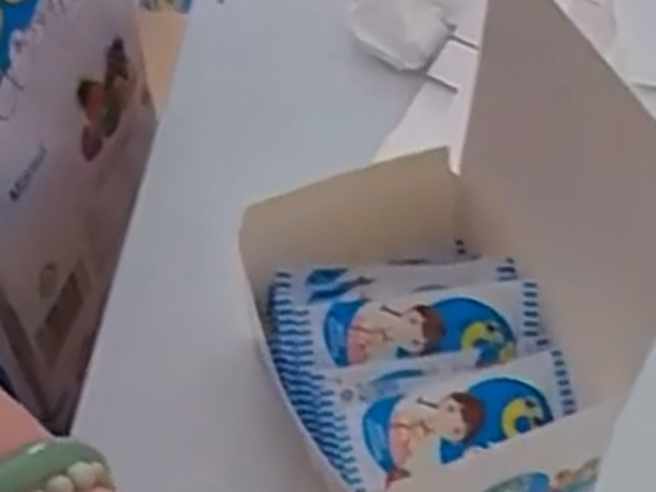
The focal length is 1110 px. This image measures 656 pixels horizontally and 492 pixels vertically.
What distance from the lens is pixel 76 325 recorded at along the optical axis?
2.443ft

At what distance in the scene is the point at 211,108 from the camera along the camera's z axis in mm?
714

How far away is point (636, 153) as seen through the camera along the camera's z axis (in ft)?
1.197

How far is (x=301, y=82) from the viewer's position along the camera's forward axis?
68.3 cm

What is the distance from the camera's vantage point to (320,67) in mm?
676

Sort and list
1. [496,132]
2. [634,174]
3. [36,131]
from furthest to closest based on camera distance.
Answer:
1. [36,131]
2. [496,132]
3. [634,174]

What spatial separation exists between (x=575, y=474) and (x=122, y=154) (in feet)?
1.450

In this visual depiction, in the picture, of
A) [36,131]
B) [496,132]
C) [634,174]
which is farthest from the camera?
[36,131]

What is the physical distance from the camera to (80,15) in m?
0.687

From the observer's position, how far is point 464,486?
1.341 ft

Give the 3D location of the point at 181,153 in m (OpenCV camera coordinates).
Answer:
(-0.091, -0.058, 0.719)

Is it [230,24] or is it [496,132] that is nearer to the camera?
[496,132]

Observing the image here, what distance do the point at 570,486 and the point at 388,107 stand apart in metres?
0.281

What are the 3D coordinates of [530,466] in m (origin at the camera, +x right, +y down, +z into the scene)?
(0.077, 0.083, 0.412)

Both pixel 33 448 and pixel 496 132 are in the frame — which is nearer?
pixel 33 448

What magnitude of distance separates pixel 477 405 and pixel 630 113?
14.7 cm

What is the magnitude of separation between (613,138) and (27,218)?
392mm

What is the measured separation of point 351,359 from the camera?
461mm

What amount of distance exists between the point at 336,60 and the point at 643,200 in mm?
326

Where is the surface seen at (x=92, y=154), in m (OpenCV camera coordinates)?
(-0.147, -0.057, 0.728)

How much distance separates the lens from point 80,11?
0.684 m

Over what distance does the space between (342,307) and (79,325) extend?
33.6 cm

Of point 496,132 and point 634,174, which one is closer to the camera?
point 634,174
